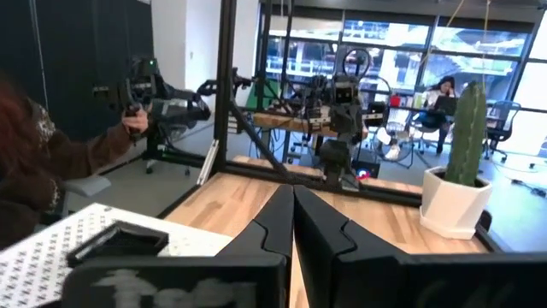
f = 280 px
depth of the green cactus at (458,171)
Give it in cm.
65.7 cm.
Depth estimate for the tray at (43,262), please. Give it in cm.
26.1 cm.
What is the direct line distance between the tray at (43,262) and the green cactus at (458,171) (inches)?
30.5 in.
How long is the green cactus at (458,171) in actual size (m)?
0.237 m.
